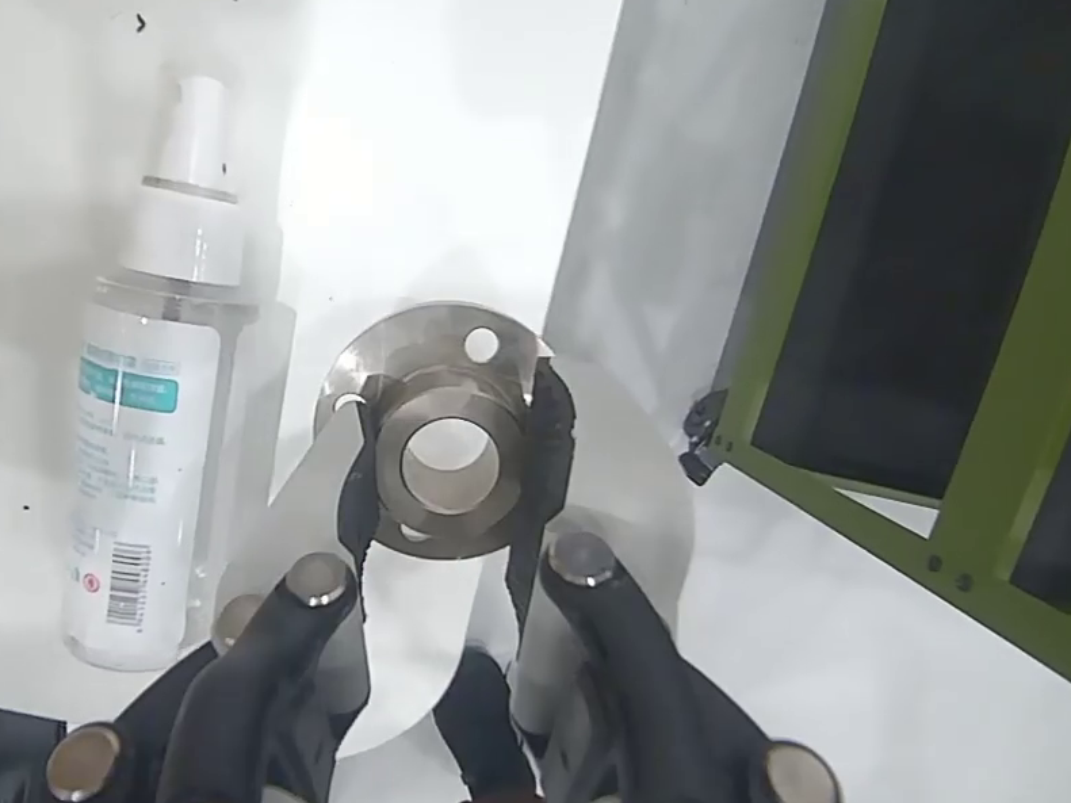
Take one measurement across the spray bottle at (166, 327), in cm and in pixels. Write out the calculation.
Actual span ≈ 14.8 cm
Edges: (104, 666), (213, 79)
Span in pixels = √((213 − 104)² + (666 − 79)²) = 597 px
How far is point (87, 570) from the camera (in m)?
0.154
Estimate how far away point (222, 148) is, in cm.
16.4
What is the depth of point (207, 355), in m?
0.151
